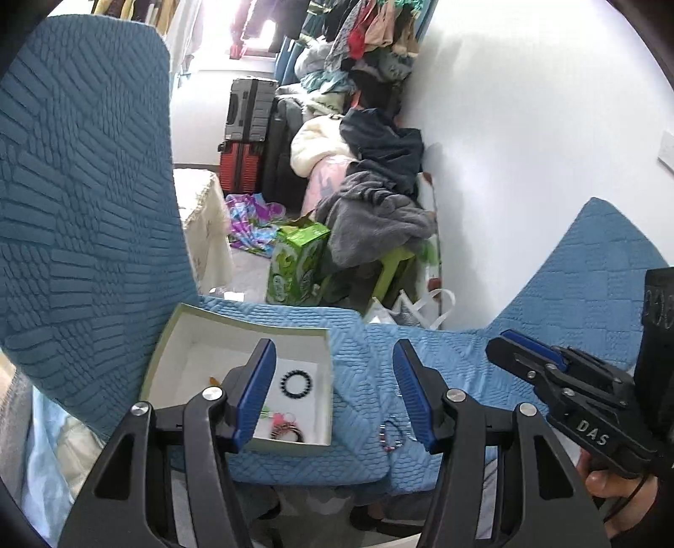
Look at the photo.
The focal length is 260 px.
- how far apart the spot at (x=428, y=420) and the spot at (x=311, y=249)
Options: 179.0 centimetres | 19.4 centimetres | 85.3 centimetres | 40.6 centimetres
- 85.3 centimetres
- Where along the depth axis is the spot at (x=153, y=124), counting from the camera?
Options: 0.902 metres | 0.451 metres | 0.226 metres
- 0.226 metres
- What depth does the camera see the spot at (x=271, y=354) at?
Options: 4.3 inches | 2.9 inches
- 4.3 inches
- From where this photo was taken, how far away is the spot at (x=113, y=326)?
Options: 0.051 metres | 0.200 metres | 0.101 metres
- 0.200 metres
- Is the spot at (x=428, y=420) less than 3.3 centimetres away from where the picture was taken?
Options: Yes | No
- No
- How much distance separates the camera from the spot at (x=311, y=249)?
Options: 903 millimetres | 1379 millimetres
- 903 millimetres
